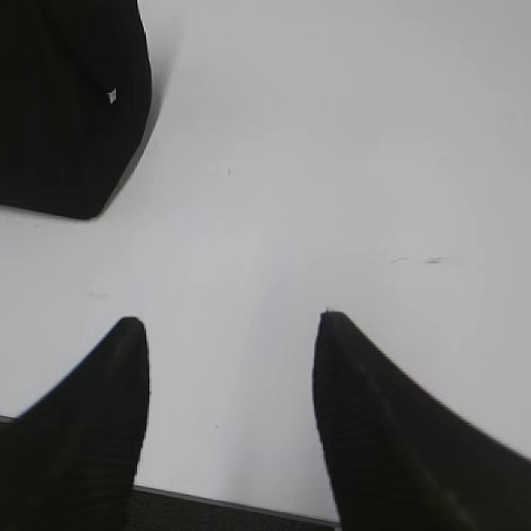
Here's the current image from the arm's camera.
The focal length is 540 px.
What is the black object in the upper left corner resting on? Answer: A white tabletop
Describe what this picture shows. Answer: Two dark gripper fingers reach over a mostly bare white surface with a few faint marks, and a black object sits in the upper left corner.
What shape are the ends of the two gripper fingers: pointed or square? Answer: Pointed, with rounded tips
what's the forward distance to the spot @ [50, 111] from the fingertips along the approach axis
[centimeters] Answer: 26.3
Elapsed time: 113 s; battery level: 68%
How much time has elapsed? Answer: 113 s
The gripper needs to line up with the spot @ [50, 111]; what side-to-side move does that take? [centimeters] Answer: 11.4 to the left
